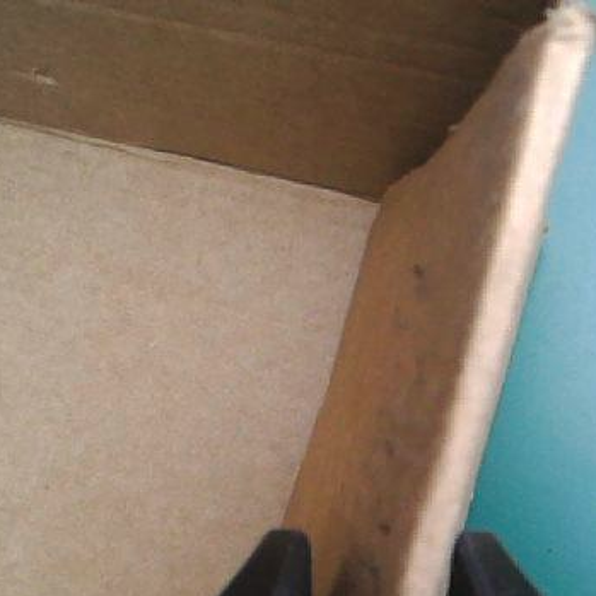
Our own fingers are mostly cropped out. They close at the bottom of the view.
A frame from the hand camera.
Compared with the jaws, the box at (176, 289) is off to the left.
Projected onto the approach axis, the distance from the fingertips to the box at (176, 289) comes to 9.6 cm.
